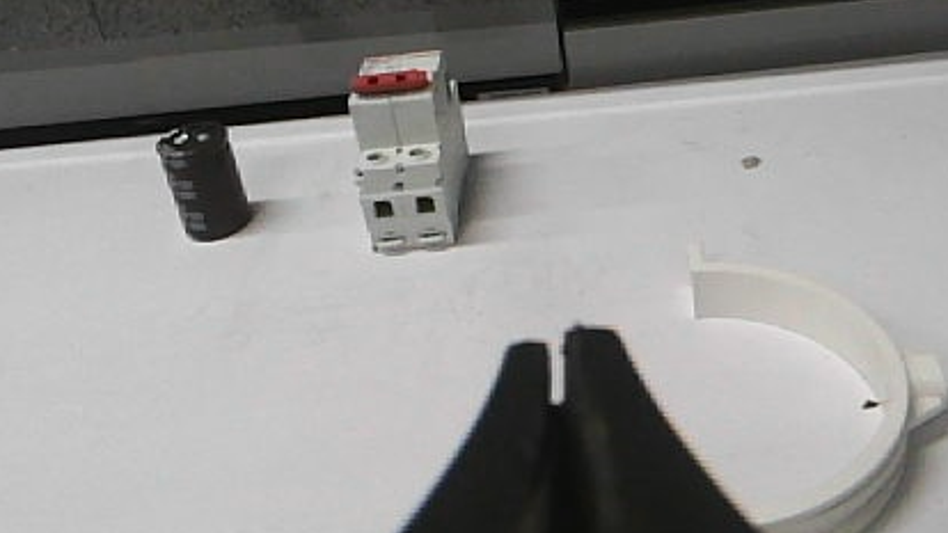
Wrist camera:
Operator: Longest visible extent of the small black cylinder, in m? Leave out the unit.
Robot: 0.053
